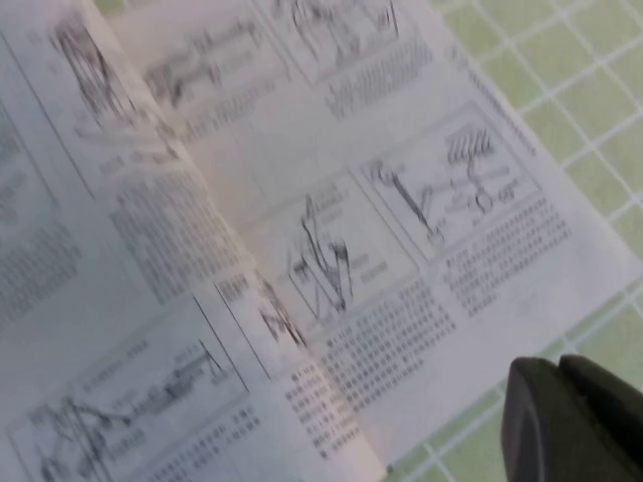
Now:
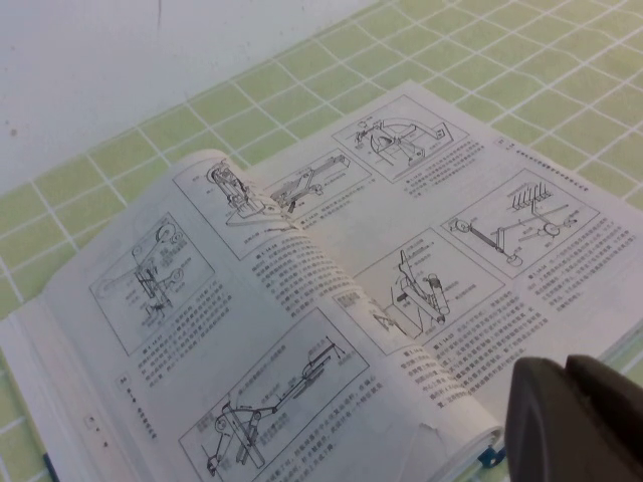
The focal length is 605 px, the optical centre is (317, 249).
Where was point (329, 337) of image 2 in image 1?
[203, 343]
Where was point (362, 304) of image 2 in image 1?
[250, 298]
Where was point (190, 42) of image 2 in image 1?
out of view
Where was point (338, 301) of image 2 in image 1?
[220, 291]
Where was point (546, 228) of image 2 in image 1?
[478, 198]
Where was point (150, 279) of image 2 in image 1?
out of view
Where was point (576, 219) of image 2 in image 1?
[513, 193]
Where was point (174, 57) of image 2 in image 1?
out of view
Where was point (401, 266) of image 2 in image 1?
[305, 221]
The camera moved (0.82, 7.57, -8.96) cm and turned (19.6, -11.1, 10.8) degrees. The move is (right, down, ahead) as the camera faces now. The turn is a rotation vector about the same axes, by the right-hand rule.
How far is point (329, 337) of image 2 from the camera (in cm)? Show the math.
In image 1: (203, 343)
Lens distortion: small
Corrected for the turn = (203, 343) rotated by (-19.6, 11.1, -10.8) degrees = (358, 584)
Shift in y = 584 - 337 = 247 px
Pixels from centre = 584 - 249 = 335 px
Depth = (focal length * move down - pixels from centre * move ahead) / shift = (605 * 7.57 - 335 * (-8.96)) / 247 = (4579.85 - (-3001.6)) / 247 = 7581.45 / 247 = 30.7 cm
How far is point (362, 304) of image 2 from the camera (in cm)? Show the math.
In image 1: (250, 298)
Lens distortion: small
Corrected for the turn = (250, 298) rotated by (-19.6, 11.1, -10.8) degrees = (400, 522)
Shift in y = 522 - 304 = 218 px
Pixels from centre = 522 - 249 = 273 px
Depth = (focal length * move down - pixels from centre * move ahead) / shift = (605 * 7.57 - 273 * (-8.96)) / 218 = (4579.85 - (-2446.08)) / 218 = 7025.93 / 218 = 32.2 cm
